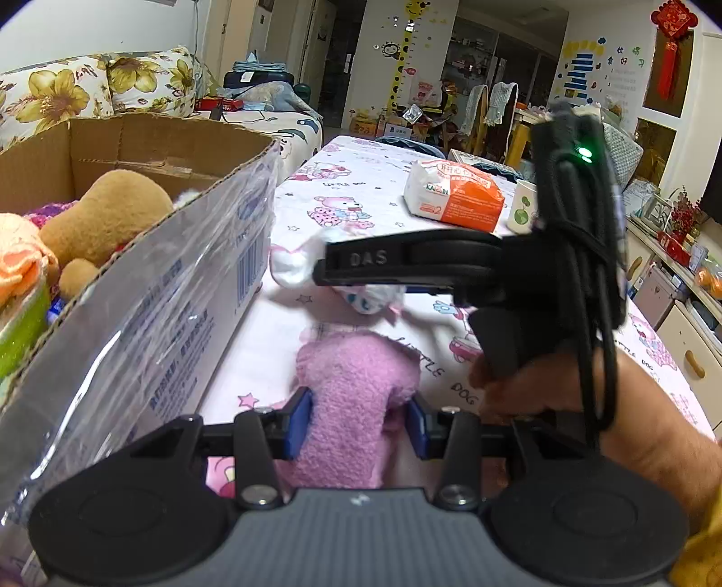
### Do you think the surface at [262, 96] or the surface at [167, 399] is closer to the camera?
the surface at [167, 399]

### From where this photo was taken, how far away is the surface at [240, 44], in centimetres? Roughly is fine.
around 184 centimetres

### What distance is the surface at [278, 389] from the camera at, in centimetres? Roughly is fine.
around 17 centimetres

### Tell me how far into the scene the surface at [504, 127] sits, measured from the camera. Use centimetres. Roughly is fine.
around 166 centimetres

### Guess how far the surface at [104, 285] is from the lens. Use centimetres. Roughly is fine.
around 6 centimetres

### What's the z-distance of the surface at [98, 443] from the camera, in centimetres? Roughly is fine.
around 6 centimetres

